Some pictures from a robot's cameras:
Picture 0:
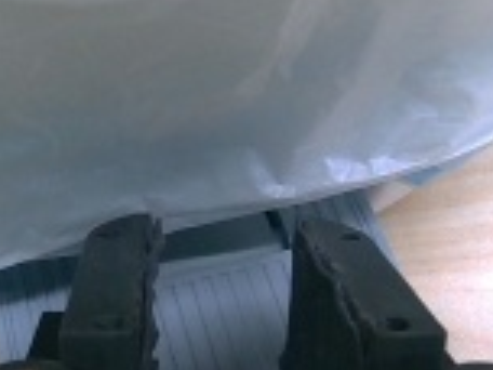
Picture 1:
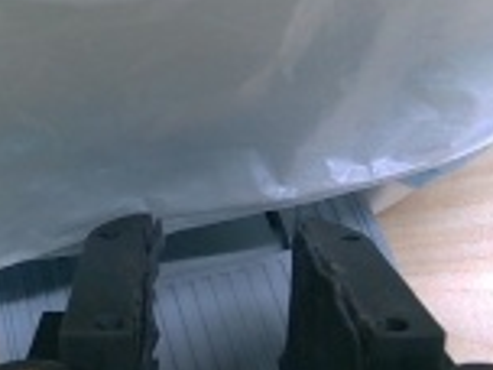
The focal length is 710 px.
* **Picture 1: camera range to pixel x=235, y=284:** 0.105 m
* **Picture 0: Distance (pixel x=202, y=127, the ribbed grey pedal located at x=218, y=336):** 0.032 m
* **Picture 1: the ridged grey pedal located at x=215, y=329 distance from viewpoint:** 0.101 m
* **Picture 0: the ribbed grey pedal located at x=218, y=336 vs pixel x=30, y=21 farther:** the ribbed grey pedal located at x=218, y=336
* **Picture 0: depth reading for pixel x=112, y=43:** 0.073 m
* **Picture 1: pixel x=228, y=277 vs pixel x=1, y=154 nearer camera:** pixel x=1, y=154
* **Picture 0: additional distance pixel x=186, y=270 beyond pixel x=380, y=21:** 0.024 m
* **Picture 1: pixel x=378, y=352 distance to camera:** 0.075 m
